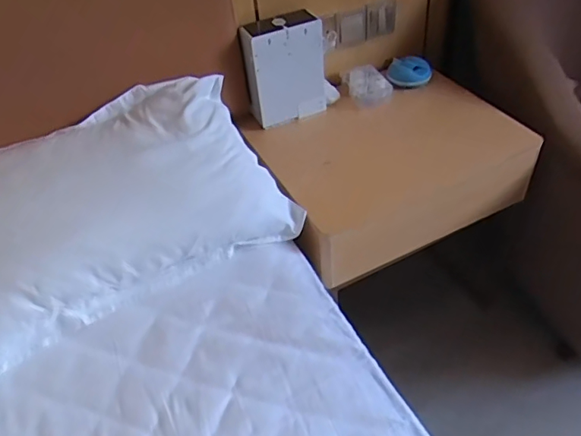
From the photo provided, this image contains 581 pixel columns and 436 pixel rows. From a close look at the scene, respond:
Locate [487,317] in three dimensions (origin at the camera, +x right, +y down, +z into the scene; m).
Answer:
(0.626, 0.317, 1.620)

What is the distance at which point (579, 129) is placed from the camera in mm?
1168

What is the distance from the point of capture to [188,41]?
117.5cm

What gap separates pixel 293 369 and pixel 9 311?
46.3 centimetres

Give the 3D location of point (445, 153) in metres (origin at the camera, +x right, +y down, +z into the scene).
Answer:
(0.371, -0.156, 1.224)

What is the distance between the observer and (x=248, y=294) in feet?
2.952

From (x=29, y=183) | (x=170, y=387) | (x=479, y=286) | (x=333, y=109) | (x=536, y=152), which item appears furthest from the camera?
(x=479, y=286)

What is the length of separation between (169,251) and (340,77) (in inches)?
26.87

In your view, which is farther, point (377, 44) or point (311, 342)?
point (377, 44)

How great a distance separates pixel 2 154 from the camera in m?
0.956

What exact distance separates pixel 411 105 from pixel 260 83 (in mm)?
390

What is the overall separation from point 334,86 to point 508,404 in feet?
2.963

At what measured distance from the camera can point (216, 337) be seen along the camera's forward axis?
0.855 m

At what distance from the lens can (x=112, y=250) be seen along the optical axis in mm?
872

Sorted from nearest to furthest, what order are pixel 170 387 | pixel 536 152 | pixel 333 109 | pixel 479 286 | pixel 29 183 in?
1. pixel 170 387
2. pixel 29 183
3. pixel 536 152
4. pixel 333 109
5. pixel 479 286

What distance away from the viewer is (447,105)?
4.103ft

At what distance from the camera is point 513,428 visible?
48.00 inches

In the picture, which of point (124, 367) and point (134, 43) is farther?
point (134, 43)

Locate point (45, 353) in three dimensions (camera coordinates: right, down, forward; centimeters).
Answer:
(-41.4, 22.9, 86.1)

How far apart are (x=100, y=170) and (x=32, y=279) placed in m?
0.215

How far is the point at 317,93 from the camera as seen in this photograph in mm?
1238

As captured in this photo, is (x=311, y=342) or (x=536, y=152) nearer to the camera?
(x=311, y=342)

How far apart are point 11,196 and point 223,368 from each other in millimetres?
463
